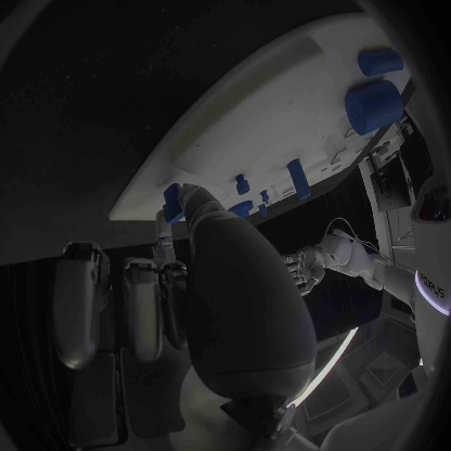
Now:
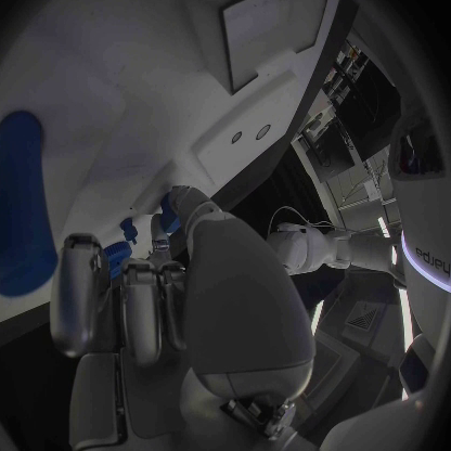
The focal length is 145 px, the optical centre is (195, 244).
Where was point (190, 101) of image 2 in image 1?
[315, 156]
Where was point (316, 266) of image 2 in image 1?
[354, 273]
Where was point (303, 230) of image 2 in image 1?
[351, 240]
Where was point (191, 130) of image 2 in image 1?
[309, 164]
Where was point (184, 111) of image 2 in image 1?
[312, 159]
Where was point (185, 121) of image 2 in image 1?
[310, 161]
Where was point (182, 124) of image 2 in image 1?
[308, 162]
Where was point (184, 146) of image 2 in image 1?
[304, 168]
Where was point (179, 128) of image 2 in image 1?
[307, 163]
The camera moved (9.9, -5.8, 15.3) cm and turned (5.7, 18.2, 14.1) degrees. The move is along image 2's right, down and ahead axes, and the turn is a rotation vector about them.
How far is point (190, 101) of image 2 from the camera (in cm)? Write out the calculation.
Same point in image 1: (315, 156)
Lens distortion: too large to triangulate
Depth ≈ 7.1 cm
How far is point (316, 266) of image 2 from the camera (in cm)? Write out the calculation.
Same point in image 1: (354, 273)
Lens distortion: too large to triangulate
Depth ≈ 34.3 cm
